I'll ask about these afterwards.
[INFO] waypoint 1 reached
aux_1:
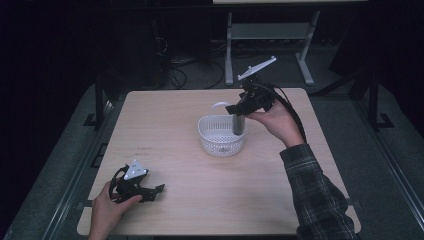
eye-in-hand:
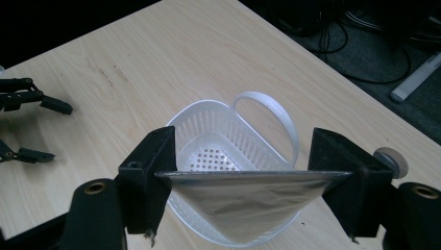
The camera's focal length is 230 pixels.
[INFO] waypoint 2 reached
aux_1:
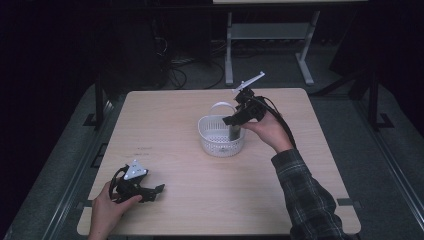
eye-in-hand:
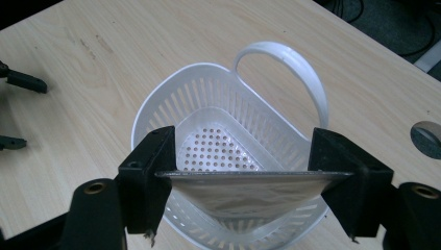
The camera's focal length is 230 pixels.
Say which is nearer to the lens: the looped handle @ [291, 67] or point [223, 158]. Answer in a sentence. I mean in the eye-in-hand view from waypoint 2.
When the looped handle @ [291, 67] and point [223, 158] are compared by distance to the camera, the closer is the looped handle @ [291, 67].
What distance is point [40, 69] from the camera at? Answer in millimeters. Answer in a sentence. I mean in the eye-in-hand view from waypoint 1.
The distance from the camera to point [40, 69] is 426 mm.
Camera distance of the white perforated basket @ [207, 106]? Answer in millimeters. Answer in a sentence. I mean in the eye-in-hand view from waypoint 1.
The white perforated basket @ [207, 106] appears at a camera distance of 273 mm.
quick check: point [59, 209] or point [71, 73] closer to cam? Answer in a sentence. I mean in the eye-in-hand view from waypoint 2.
Checking point [59, 209] against point [71, 73], the one with less depth is point [59, 209].
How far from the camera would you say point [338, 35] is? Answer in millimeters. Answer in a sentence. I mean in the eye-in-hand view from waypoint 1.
The z-distance from the camera to point [338, 35] is 1429 mm.
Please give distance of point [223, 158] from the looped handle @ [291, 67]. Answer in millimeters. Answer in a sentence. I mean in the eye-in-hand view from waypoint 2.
Point [223, 158] and the looped handle @ [291, 67] are 162 mm apart.
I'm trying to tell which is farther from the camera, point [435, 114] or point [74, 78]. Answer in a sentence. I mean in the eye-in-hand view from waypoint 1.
Comparing point [435, 114] with point [74, 78], the object at greater depth is point [435, 114].
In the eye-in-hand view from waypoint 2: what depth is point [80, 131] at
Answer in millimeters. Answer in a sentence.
Measured from the camera, point [80, 131] is 294 mm away.
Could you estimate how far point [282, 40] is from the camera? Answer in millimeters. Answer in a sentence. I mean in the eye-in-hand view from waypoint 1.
Point [282, 40] lies at roughly 463 mm from the camera.
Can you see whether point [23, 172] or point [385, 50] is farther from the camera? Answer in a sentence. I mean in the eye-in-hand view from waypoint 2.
Of point [23, 172] and point [385, 50], the one sitting further away is point [385, 50].
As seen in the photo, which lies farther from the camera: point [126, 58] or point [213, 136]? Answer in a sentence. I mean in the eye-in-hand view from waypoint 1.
Of point [126, 58] and point [213, 136], the one sitting further away is point [126, 58].
